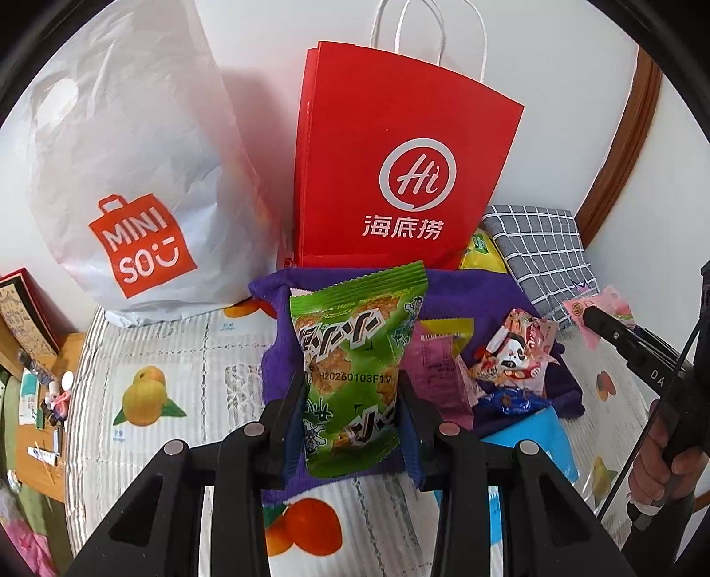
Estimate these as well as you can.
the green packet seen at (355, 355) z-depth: 96mm
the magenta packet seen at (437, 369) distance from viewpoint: 204mm
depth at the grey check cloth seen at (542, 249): 407mm
